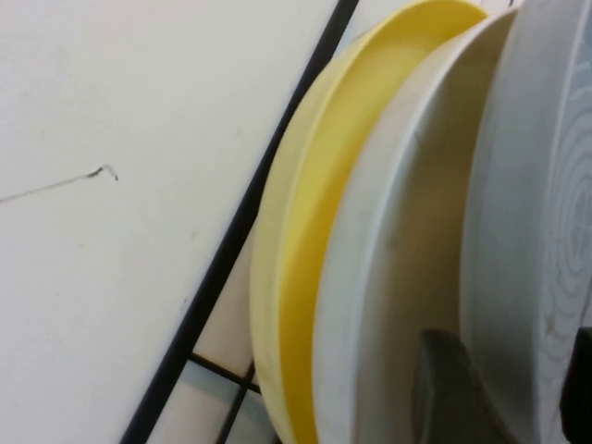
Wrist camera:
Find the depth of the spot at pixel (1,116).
Somewhere near 16.2 cm.
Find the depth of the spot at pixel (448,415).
Somewhere near 8.0 cm.
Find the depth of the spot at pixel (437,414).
Somewhere near 8.1 cm.
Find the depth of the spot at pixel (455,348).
Somewhere near 10.2 cm.
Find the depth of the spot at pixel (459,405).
Somewhere near 8.3 cm.
